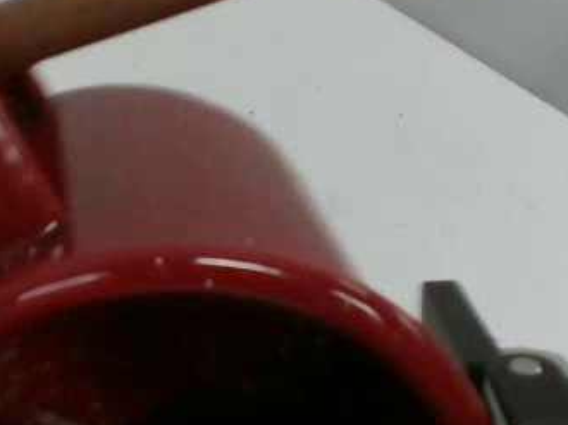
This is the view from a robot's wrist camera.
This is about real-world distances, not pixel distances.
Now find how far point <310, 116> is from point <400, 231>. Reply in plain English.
Roughly 7.5 cm.
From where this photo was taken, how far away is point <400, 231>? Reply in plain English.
49.2 cm from the camera.
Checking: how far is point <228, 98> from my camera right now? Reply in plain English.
51.1 cm, roughly.
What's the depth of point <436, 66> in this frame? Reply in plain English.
Estimated at 56.4 cm.
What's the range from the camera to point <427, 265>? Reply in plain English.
Looks like 48.5 cm.
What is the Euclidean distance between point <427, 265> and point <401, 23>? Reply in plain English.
They're about 15.8 cm apart.
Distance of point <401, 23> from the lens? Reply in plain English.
That's 57.7 cm.
